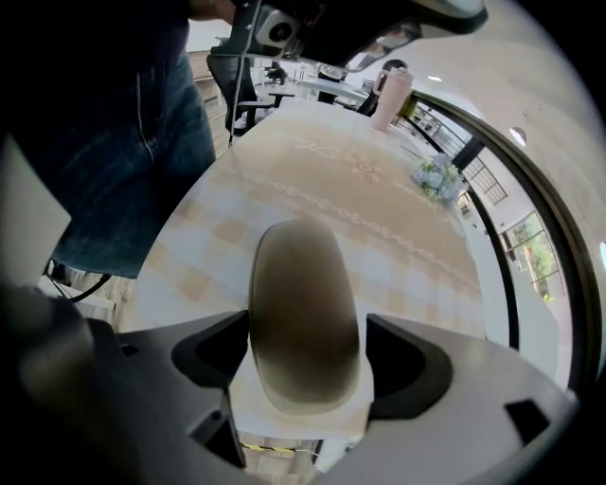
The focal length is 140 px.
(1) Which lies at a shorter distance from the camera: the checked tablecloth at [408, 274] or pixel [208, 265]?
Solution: Pixel [208, 265] is closer to the camera.
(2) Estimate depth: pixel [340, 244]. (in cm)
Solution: 17.5cm from the camera.
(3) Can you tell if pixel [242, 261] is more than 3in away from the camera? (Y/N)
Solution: Y
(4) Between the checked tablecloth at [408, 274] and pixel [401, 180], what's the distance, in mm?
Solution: Approximately 232mm.
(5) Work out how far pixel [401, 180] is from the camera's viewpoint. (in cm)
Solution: Around 28.1cm.
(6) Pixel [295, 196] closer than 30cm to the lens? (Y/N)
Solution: Y
